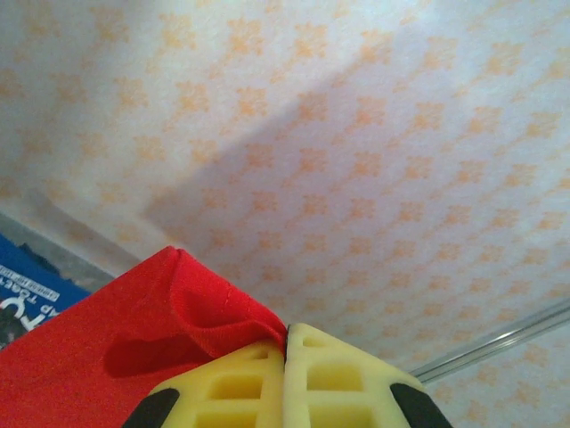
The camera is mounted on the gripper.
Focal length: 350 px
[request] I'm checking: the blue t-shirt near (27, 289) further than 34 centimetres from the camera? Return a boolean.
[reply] True
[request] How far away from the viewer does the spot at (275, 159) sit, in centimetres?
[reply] 60.6 centimetres
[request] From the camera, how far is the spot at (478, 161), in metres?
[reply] 0.610 metres
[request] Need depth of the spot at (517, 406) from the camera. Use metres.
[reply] 0.791 metres
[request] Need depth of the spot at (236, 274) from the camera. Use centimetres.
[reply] 76.4 centimetres
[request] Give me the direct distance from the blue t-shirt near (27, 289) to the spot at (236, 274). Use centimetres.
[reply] 37.4 centimetres
